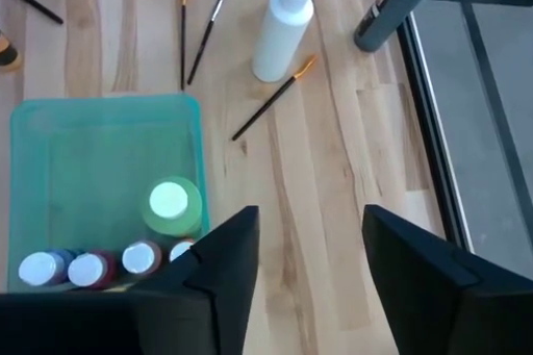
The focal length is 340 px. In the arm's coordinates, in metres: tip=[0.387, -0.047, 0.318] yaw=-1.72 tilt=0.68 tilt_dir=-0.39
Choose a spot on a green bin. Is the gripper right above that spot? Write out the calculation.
Green bin: pixel (28, 131)
Spot straight below the gripper: (245, 257)
Gap right in the picture ≈ -0.246 m
Gap up in the picture ≈ 0.127 m
Picture right, in the arm's axes = (cos(yaw), sin(yaw)) = (cos(-1.72), sin(-1.72)) = (-0.149, -0.989)
Picture up, in the arm's axes = (-sin(yaw), cos(yaw)) = (0.989, -0.149)
Move = gap right · picture right + gap up · picture up = -0.246 · (-0.149, -0.989) + 0.127 · (0.989, -0.149) = (0.162, 0.224) m
New position = tip + move = (0.387, -0.047) + (0.162, 0.224) = (0.549, 0.177) m
Distance to move = √(0.162² + 0.224²) = 0.276 m
Lined up (within 0.02 m)? 0.276 ≥ 0.02, so no
